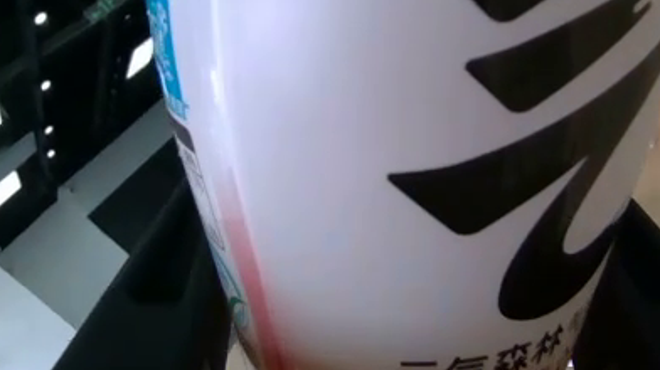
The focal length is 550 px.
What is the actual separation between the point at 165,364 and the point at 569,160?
0.186ft

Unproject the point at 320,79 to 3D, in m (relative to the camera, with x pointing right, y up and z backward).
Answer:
(-0.001, 0.011, -0.056)

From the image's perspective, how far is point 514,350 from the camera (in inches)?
3.03

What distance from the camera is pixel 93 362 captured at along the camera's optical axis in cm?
7.3

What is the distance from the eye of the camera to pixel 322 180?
6.2cm

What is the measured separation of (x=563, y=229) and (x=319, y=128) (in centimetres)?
3.4

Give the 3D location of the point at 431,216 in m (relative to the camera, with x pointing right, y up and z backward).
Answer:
(0.012, -0.004, -0.063)

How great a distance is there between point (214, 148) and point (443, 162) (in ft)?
0.087

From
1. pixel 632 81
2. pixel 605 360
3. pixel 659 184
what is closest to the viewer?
pixel 632 81

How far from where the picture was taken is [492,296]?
70 mm

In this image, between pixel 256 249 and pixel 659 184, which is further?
pixel 659 184

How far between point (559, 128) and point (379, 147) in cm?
2.0

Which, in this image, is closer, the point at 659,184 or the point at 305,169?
the point at 305,169

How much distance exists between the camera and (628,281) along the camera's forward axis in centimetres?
8.4

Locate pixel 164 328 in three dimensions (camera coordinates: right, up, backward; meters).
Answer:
(-0.023, -0.020, -0.078)

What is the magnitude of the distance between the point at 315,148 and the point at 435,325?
0.029 metres

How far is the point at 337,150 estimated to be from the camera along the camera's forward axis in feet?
0.196

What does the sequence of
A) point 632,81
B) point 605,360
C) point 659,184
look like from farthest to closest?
1. point 659,184
2. point 605,360
3. point 632,81

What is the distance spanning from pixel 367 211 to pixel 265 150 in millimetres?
14

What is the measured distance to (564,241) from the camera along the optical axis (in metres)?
0.069

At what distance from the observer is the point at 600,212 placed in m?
0.070

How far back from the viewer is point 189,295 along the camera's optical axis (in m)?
0.083
